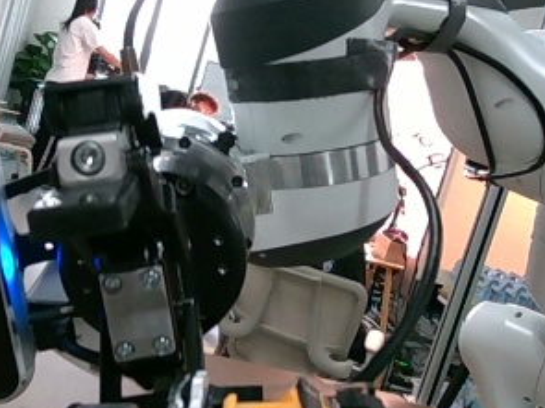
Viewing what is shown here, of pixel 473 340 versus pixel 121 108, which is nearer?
pixel 121 108

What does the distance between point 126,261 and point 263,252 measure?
151mm

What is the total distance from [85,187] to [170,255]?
0.052 metres

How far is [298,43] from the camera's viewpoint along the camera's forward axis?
379 millimetres

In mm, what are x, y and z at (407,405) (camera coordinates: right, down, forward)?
(302, 450, 1618)

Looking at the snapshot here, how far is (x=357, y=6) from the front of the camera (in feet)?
1.264

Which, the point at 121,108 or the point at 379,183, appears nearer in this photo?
the point at 121,108

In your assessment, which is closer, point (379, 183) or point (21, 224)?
point (21, 224)

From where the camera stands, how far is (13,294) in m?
0.251

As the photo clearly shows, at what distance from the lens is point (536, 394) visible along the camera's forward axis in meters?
0.880

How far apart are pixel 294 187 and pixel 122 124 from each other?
164 mm

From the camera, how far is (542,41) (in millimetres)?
569

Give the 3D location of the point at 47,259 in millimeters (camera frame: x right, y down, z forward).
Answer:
(-83, 20, 266)

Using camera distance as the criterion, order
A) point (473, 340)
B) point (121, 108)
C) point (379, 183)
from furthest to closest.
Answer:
point (473, 340)
point (379, 183)
point (121, 108)

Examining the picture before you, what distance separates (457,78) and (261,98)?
22.4 centimetres

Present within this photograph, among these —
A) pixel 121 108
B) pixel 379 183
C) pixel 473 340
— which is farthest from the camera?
pixel 473 340

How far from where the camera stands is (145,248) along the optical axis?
255 mm

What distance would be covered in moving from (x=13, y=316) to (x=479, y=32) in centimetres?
39.8

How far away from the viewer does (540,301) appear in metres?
0.819

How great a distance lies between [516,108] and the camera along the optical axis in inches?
21.82

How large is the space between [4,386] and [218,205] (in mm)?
104

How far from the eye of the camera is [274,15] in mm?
377

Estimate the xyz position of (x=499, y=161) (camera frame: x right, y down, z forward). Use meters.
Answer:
(0.190, -0.036, 0.598)
